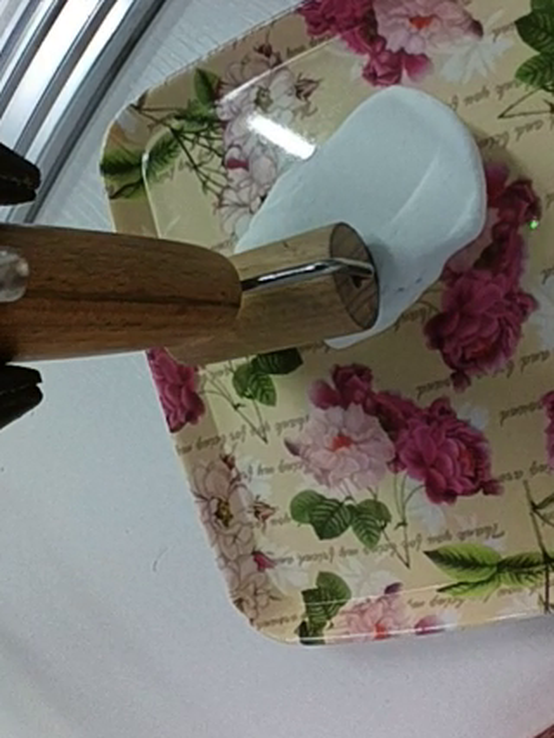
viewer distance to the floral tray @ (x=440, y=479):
187 millimeters.
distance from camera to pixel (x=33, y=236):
87 millimeters.
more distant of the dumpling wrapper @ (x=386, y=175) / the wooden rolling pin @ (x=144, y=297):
The dumpling wrapper.
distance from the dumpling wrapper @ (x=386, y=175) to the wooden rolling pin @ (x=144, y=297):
85 millimeters.
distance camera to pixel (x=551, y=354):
165 millimeters.
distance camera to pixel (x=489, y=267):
169 millimeters.
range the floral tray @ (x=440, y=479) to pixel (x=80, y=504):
171 millimeters.
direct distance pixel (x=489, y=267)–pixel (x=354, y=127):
58 millimeters.
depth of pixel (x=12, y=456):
291 millimeters.
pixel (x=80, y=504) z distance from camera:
272 millimeters.
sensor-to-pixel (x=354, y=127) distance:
161 millimeters.
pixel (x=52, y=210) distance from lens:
253 millimeters.
